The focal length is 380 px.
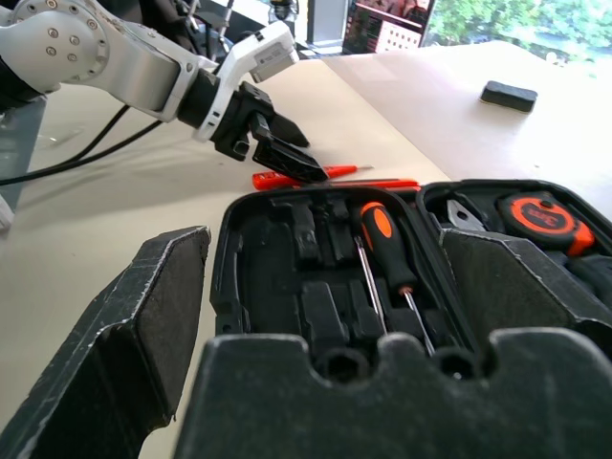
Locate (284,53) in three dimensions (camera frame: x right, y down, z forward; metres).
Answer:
(-0.015, -0.150, 0.320)

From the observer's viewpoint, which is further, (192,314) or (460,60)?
(460,60)

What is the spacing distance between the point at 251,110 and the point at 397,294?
195 mm

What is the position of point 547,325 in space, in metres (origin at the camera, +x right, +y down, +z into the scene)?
(0.041, 0.016, 0.062)

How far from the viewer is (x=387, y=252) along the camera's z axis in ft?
0.844

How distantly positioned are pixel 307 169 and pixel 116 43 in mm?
175

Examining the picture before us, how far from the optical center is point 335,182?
13.93 inches

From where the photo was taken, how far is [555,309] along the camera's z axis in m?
0.060

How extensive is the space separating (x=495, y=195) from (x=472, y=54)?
0.502 m

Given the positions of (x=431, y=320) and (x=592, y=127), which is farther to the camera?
(x=592, y=127)

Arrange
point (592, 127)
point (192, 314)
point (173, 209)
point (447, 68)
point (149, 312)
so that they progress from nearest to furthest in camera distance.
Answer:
point (149, 312) → point (192, 314) → point (173, 209) → point (592, 127) → point (447, 68)

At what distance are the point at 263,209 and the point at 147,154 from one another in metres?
0.179

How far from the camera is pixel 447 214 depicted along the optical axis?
0.296 meters

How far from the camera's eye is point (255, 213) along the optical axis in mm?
291

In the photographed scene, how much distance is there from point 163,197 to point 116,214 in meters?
0.042

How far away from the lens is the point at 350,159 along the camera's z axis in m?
0.395

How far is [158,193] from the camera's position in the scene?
1.136 ft

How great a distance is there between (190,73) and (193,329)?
0.259 metres

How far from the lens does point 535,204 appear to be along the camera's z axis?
0.304 meters

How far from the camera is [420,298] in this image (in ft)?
0.787

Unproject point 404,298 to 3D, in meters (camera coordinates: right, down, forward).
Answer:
(0.065, 0.044, 0.240)

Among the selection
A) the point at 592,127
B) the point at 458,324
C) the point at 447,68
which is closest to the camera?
the point at 458,324

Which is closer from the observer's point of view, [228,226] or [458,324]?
[458,324]
